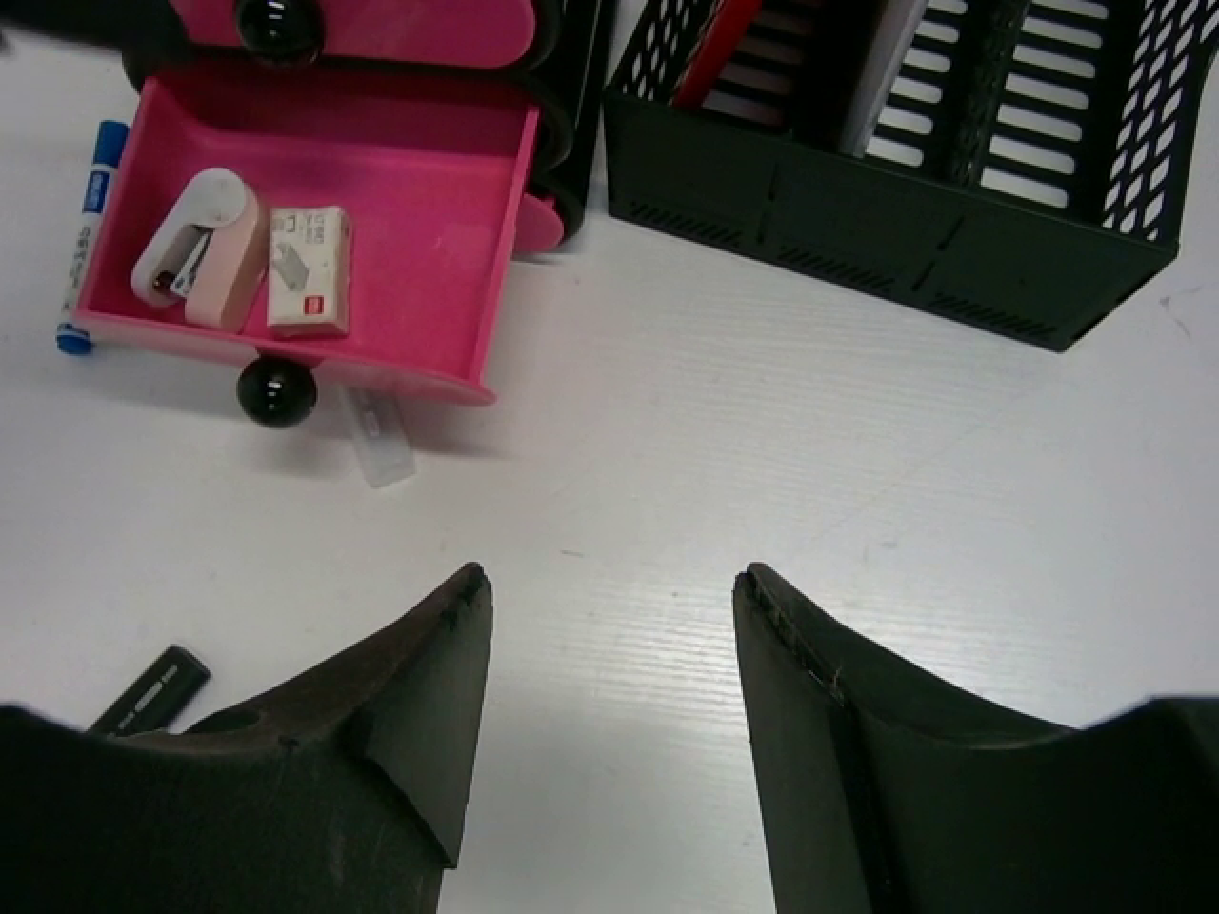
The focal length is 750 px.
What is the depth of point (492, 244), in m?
0.327
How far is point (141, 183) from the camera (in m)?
0.313
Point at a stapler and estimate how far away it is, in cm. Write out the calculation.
Location: (204, 258)
Opposite edges: (184, 306), (241, 179)
Apparent span = √((241 − 184)² + (306 − 179)²) = 139 px
Real span ≈ 5.8 cm
Distance from the camera = focal length × real span / apparent span = 750 × 5.8 / 139 = 31.3 cm
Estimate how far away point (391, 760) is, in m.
0.084
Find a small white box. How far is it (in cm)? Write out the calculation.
Location: (311, 238)
Opposite edges: (270, 270), (346, 272)
Apparent span = √((346 − 270)² + (272 − 270)²) = 76 px
Real span ≈ 3.1 cm
Distance from the camera = focal length × real span / apparent span = 750 × 3.1 / 76 = 30.6 cm
